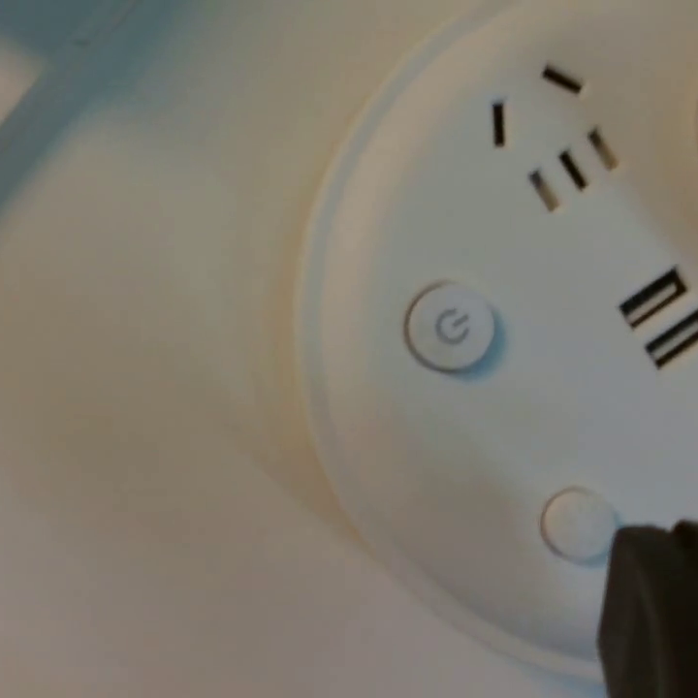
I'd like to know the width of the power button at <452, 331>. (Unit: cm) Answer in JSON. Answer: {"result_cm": 1.5}
